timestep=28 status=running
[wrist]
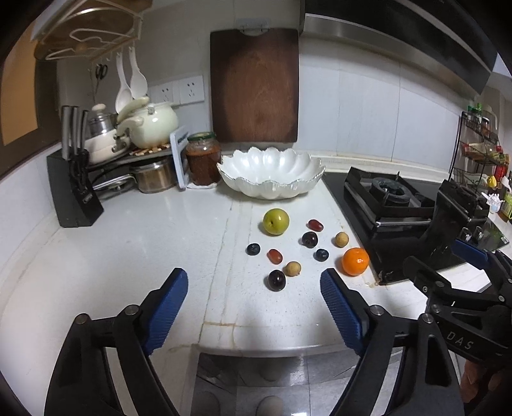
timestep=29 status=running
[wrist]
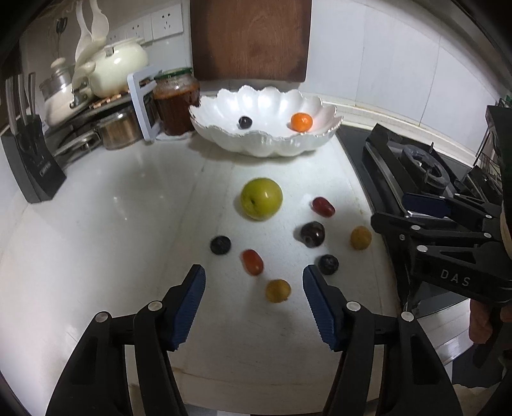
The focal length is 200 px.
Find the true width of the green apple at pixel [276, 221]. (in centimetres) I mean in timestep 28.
About 5 centimetres, judging by the image.

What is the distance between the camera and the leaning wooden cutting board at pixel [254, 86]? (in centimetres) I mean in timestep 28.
I'd estimate 50 centimetres.

